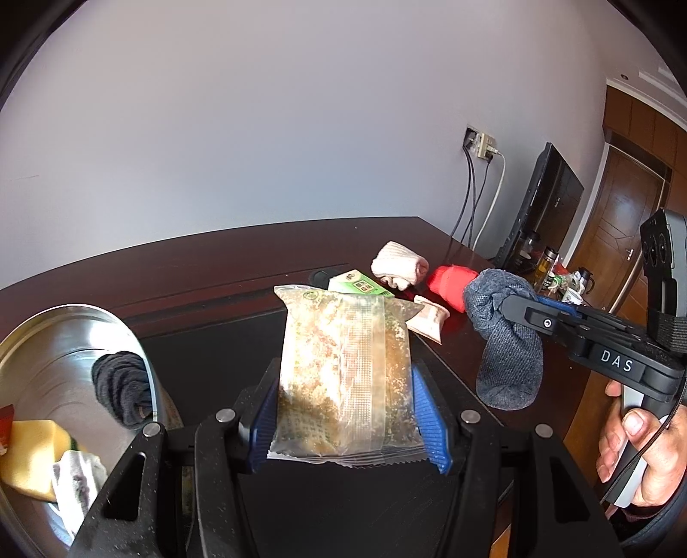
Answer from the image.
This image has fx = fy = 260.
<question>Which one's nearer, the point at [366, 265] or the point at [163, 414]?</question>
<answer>point at [163, 414]</answer>
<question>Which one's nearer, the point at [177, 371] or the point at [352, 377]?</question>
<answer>point at [352, 377]</answer>
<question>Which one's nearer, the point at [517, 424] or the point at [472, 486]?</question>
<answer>point at [472, 486]</answer>
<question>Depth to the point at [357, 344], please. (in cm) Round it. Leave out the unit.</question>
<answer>11</answer>
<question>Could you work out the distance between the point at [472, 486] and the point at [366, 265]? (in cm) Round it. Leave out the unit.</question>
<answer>39</answer>
